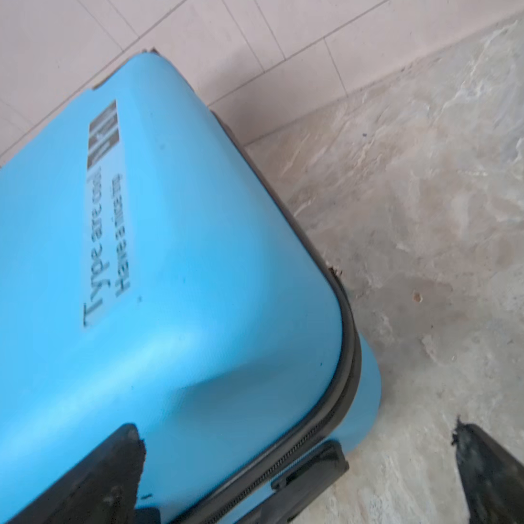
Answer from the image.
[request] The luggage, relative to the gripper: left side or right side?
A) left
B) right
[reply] A
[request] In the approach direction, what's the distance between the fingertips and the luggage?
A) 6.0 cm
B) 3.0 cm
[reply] B
